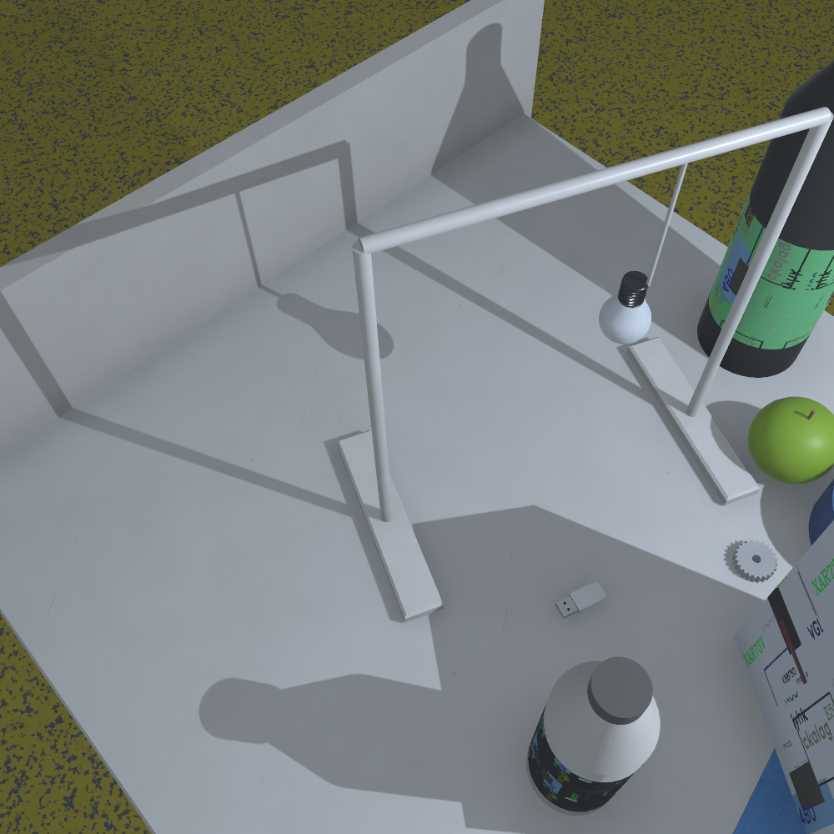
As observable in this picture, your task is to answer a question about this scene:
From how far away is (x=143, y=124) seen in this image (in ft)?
7.108

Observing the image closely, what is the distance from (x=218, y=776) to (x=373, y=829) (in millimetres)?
109

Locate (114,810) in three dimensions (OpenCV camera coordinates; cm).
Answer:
(-45.1, 58.6, 132.5)

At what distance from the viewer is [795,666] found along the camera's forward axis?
54.6cm

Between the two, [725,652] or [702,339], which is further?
[702,339]

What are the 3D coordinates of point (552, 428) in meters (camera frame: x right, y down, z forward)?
(0.112, 0.009, 0.733)

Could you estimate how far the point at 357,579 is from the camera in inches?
26.12

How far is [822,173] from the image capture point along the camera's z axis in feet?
1.895

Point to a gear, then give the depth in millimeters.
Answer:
(751, 567), 655 millimeters

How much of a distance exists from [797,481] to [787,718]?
186 mm

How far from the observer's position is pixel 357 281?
1.470 feet

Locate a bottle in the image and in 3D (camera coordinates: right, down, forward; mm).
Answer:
[593, 735], at (90, 163, 454)

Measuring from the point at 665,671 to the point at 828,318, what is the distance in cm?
37.0

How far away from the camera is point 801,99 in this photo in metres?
0.579

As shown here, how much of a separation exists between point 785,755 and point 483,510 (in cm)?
26.5

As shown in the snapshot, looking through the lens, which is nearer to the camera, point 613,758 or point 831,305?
point 613,758

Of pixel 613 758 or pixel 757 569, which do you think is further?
pixel 757 569

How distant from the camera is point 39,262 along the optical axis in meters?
0.639

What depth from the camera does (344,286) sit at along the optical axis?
0.820 metres
